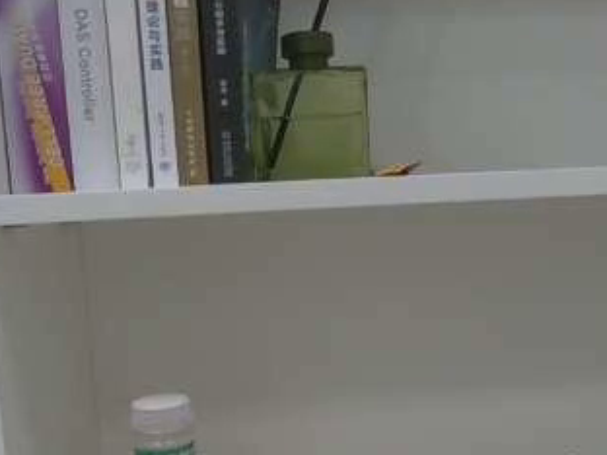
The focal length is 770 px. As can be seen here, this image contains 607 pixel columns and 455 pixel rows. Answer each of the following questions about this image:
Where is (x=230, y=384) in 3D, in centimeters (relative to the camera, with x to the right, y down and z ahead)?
(-7.0, 15.2, 73.5)

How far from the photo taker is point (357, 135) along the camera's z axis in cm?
60.3

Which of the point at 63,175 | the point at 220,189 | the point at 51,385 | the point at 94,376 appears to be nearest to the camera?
the point at 220,189

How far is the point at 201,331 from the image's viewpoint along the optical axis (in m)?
0.734

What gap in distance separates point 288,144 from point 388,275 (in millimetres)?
193

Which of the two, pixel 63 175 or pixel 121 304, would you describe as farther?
pixel 121 304

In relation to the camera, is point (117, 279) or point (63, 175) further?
point (117, 279)

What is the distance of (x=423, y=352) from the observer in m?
0.740

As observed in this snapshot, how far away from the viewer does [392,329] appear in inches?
29.10

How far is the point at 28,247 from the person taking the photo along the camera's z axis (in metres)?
0.572

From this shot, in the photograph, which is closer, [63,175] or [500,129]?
[63,175]

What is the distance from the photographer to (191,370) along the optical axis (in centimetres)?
73.4

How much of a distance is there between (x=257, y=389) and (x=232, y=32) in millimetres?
349

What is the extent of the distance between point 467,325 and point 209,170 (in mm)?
330

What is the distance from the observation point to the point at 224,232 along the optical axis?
0.733 m

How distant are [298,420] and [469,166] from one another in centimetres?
29.8

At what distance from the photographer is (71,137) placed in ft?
1.787

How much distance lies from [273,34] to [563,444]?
1.579 feet

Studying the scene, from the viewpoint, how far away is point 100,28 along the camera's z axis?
541 mm

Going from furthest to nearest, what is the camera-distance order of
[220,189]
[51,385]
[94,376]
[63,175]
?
[94,376] → [51,385] → [63,175] → [220,189]

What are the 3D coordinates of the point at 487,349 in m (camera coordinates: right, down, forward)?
(0.182, 0.121, 0.743)

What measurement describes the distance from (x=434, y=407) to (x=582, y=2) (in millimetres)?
416

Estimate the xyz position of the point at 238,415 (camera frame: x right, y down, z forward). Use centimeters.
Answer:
(-6.3, 18.3, 73.6)
